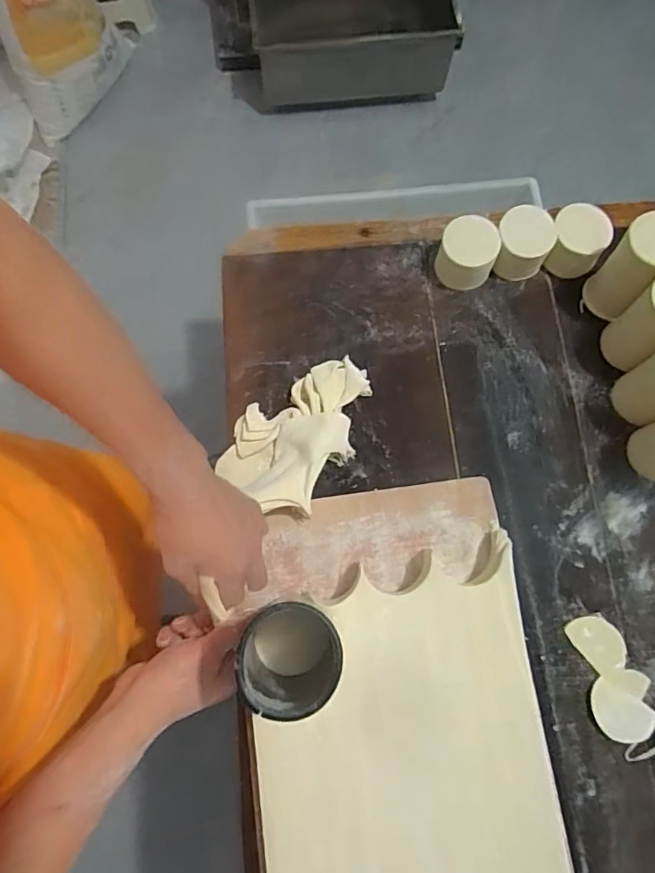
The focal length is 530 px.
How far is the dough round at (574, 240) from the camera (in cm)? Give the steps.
Edge pixels: (578, 202), (578, 278)
Real size: about 9.6 cm
Size in the image = 278 - 202 = 76 px
Depth = focal length * real size / size in the image = 530 * 9.6 / 76 = 66.9 cm
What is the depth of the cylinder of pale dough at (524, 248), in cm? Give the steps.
Edge pixels: (522, 205), (522, 281)
Real size: about 9.8 cm
Size in the image = 281 - 205 = 76 px
Depth = focal length * real size / size in the image = 530 * 9.8 / 76 = 68.3 cm
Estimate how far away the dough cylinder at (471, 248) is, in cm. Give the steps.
Edge pixels: (466, 215), (466, 291)
Real size: about 9.5 cm
Size in the image = 291 - 215 = 76 px
Depth = focal length * real size / size in the image = 530 * 9.5 / 76 = 66.2 cm
